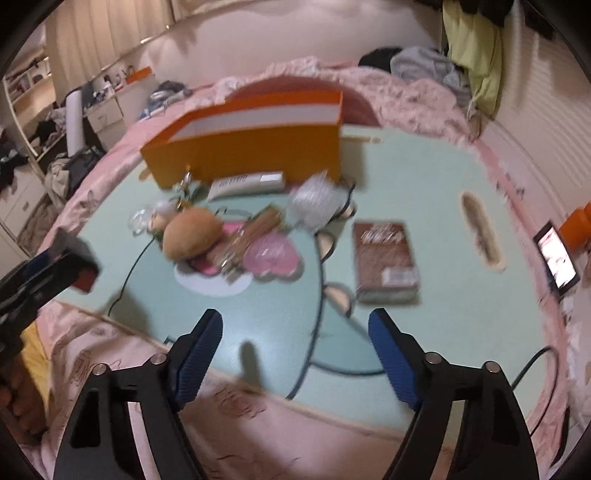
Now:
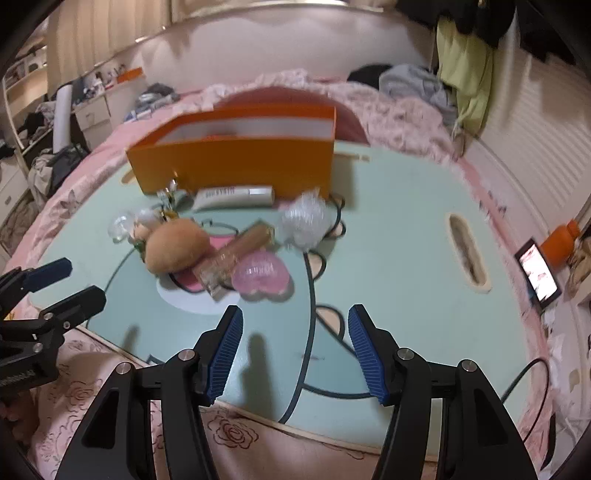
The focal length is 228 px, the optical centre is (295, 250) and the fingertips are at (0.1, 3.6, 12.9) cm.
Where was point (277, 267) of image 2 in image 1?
[287, 249]
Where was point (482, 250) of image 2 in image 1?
[497, 229]
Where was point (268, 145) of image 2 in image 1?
[275, 133]
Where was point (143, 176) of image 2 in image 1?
[159, 172]
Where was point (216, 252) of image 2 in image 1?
[229, 237]
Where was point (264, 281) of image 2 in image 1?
[275, 263]
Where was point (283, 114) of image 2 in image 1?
[291, 102]
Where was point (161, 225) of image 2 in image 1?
[177, 215]
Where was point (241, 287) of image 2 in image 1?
[254, 268]
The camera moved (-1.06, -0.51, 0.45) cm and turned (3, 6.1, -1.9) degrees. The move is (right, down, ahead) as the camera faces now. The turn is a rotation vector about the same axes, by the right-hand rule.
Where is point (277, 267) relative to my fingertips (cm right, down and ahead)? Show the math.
In image 1: (287, 249)
Lens distortion: small
Without the rotation = (287, 249) rotated by (-3, -6.1, 1.9) degrees = (262, 260)
Shift in x = 262 − 277 = -15 px
Pixels from centre = 262 − 295 = -33 px
Depth = (focal length × move right − pixels from centre × move ahead) / shift = (228 × (-1.06) − (-33) × 0.45) / (-15) = (-241.68 − (-14.85)) / (-15) = -226.83 / (-15) = 15.1 cm
Right of the camera = (x − centre x) × depth / focal length = (277 − 295) × 15.1 / 228 = -1.2 cm
Down from the camera = (y − centre y) × depth / focal length = (267 − 250) × 15.1 / 228 = 1.1 cm
From the fingertips = (right, down, depth) − fingertips = (-1.2, 1.1, 15.1) − (0.1, 3.6, 12.9) = (-1.3, -2.5, 2.2) cm
Would closing now pinch that exact spot? no
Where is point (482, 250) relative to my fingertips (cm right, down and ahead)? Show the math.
In image 1: (497, 229)
Lens distortion: too large to triangulate
Estimated depth ≈ 18.0 cm
Right of the camera ≈ 19.9 cm
Down from the camera ≈ 0.0 cm
From the fingertips = (right, down, depth) − fingertips = (19.9, 0.0, 18.0) − (0.1, 3.6, 12.9) = (19.8, -3.6, 5.1) cm
Would closing now pinch that exact spot? no
